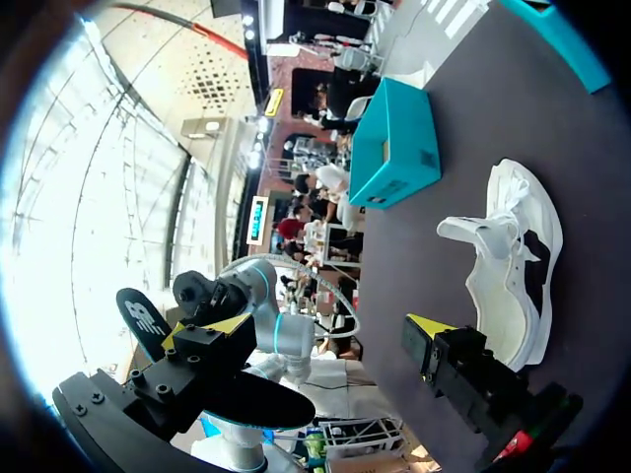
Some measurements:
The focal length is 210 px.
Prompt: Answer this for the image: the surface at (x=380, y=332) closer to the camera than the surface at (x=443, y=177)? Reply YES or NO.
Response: NO

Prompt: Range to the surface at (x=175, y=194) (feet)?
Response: 15.8 feet

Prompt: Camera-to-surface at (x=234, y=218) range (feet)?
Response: 20.8 feet

